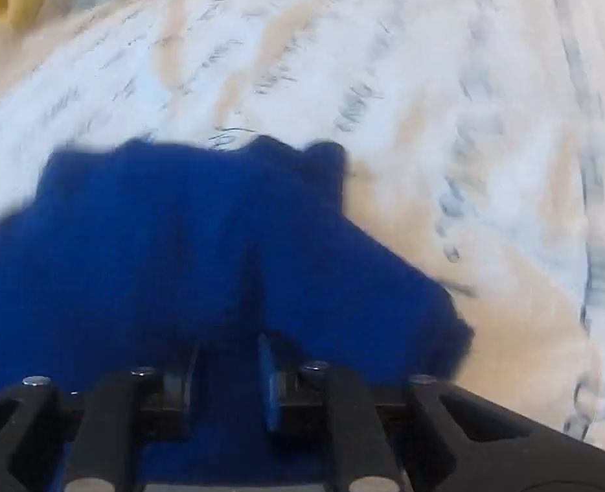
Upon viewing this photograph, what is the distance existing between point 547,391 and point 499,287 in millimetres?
48

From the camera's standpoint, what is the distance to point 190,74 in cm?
35.3

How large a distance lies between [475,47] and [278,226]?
0.739 ft

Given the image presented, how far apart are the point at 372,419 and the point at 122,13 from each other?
59.7 centimetres

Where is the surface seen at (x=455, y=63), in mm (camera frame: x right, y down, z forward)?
(102, -117, 288)

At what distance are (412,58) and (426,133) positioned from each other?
3.35 inches

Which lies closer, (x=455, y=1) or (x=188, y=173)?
(x=188, y=173)

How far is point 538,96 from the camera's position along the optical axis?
0.250 m

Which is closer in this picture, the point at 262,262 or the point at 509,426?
the point at 509,426

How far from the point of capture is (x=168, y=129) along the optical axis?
30.3 cm

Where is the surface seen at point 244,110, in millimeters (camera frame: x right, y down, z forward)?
(-36, -86, 299)

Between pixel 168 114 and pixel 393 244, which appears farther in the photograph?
pixel 168 114

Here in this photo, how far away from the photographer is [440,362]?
0.440 ft

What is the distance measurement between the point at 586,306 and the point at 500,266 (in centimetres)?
4.0

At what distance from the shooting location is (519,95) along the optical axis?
253mm

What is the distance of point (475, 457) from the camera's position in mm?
66

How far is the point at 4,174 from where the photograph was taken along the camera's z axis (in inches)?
12.66

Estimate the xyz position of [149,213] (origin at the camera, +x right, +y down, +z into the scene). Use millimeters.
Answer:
(-60, -13, 184)

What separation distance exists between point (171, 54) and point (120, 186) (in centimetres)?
24.1

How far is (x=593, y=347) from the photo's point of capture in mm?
149

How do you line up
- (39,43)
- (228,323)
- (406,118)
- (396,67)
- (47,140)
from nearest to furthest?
1. (228,323)
2. (406,118)
3. (396,67)
4. (47,140)
5. (39,43)

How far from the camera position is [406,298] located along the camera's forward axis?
0.140 meters

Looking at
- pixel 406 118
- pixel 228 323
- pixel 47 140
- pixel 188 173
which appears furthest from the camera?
pixel 47 140
